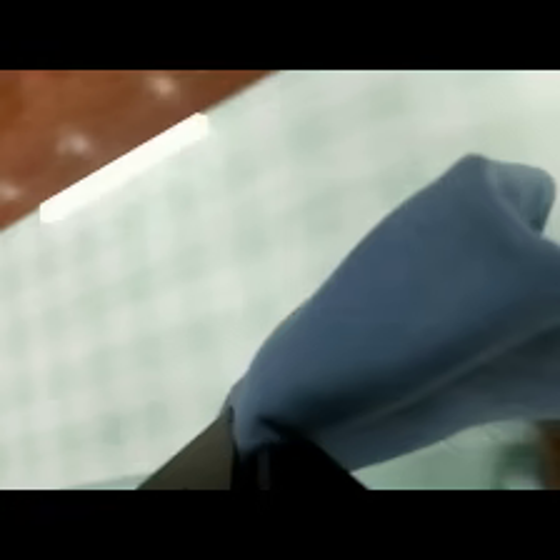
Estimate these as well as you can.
- Distance of the surface at (153,246) relative to the surface at (98,421)? Reply in plain English.
- The vector from the surface at (98,421) to the surface at (153,246) has a length of 21.7 cm.
- Judging from the image, how far is the surface at (338,246) from the surface at (483,448)? Reply in plain English.
- Measured point to point, the surface at (338,246) and the surface at (483,448) are 21.3 cm apart.
- I want to know how far the surface at (98,421) is from the camera. Reply in plain English.
- Looking through the camera, the surface at (98,421) is about 67.6 cm away.
- Which of the surface at (266,276) and the surface at (483,448) is the camera farther from? Reply in plain English.
- When the surface at (266,276) and the surface at (483,448) are compared by camera distance, the farther is the surface at (266,276).
- How far is the surface at (363,201) located from the surface at (386,151)? Reply in plain English.
- Between the surface at (363,201) and the surface at (386,151), the distance is 4.6 cm.
- Depth-wise, which is further back, the surface at (153,246) or the surface at (363,201)? Reply in plain English.
- In this photo, of the surface at (153,246) and the surface at (363,201), the more distant one is the surface at (153,246).
